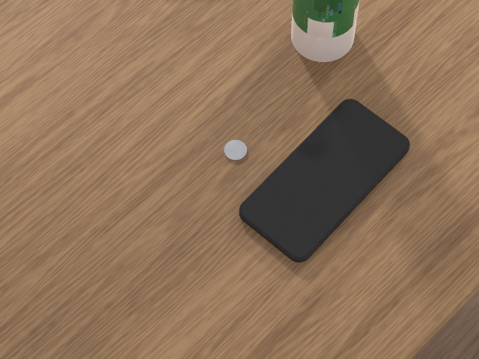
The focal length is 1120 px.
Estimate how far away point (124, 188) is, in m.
0.99
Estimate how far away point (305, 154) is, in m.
0.99
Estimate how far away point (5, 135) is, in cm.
101.5
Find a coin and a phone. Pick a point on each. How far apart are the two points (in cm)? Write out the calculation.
Coin: at (235, 149), depth ≈ 100.3 cm
Phone: at (324, 179), depth ≈ 98.1 cm
Difference across the image ≈ 8.3 cm
Depth difference = 100.3 − 98.1 = 2.2 cm
Total distance = √(difference across the image² + depth difference²) = √(8.3² + 2.2²) = 8.6 cm
